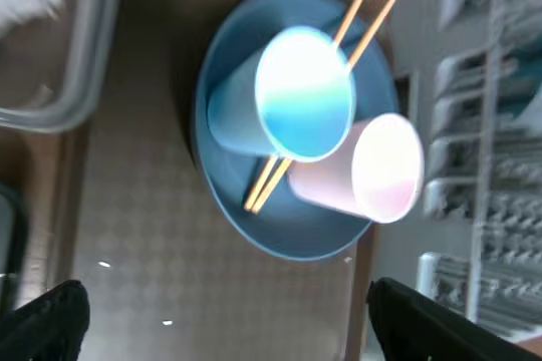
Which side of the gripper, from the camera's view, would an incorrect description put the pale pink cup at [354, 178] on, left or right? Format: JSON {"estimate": "left"}
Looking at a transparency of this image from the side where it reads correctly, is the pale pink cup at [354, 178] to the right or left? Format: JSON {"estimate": "right"}
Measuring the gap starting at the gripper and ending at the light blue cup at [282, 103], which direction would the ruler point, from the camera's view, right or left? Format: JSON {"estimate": "right"}
